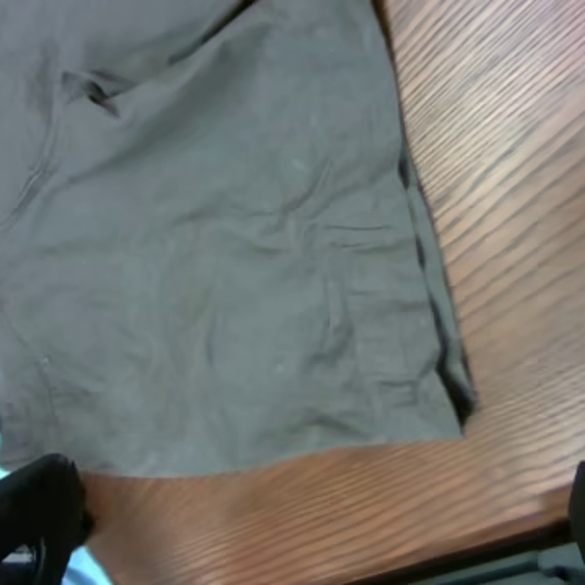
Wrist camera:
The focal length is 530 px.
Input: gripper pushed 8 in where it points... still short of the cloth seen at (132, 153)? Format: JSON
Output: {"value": true}
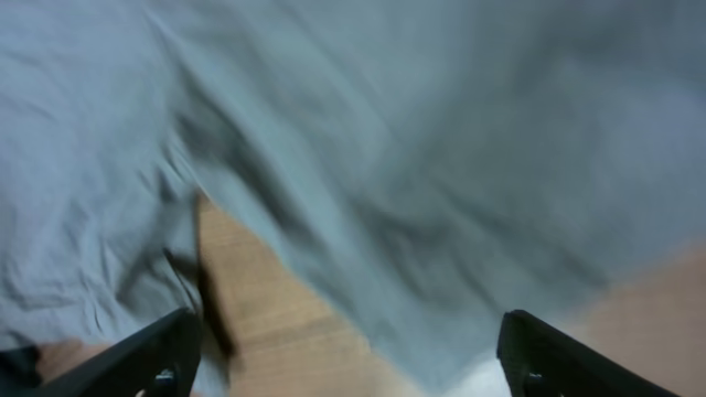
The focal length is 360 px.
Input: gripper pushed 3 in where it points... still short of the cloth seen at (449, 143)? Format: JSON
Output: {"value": true}
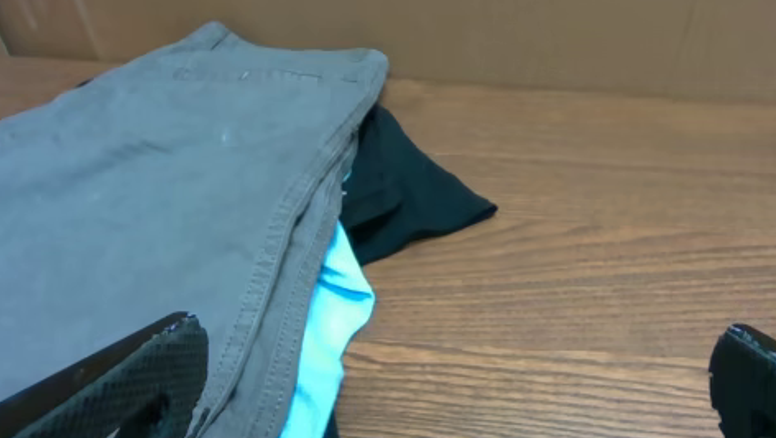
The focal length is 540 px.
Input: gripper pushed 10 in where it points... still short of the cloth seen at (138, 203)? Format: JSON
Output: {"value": false}
